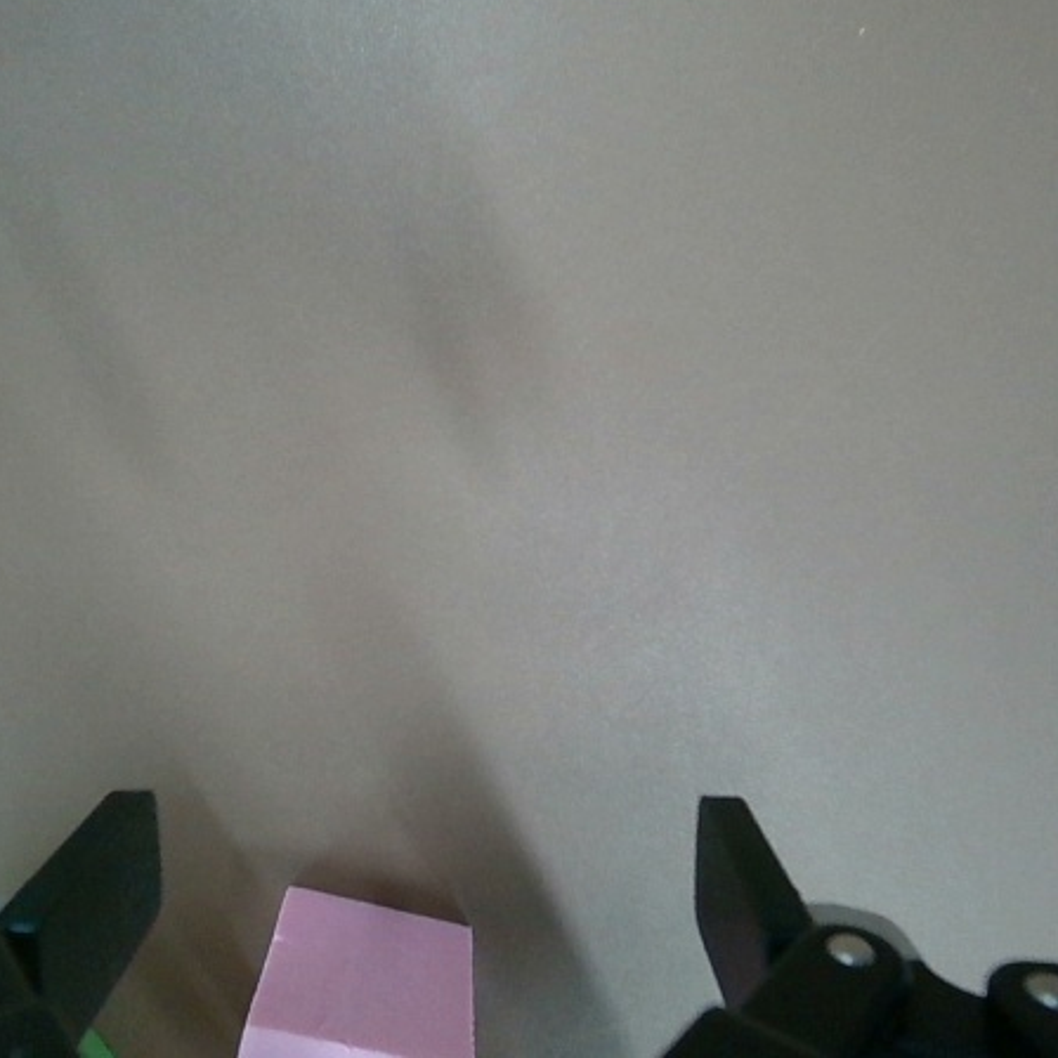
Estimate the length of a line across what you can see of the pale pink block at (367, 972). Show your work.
Real size ~ 6.3 cm
Opposite edges: (263, 972), (471, 972)
Apparent size = 471 - 263 = 208 px
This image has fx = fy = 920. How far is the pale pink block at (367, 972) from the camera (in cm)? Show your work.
Depth = focal length * real size / apparent size = 920 * 6.3 / 208 = 27.9 cm
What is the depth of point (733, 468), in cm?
26.9
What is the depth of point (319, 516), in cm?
26.9
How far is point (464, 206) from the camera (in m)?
0.25
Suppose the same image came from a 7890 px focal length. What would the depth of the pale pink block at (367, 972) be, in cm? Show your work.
Depth = focal length * real size / apparent size = 7890 * 6.3 / 208 = 239.0 cm
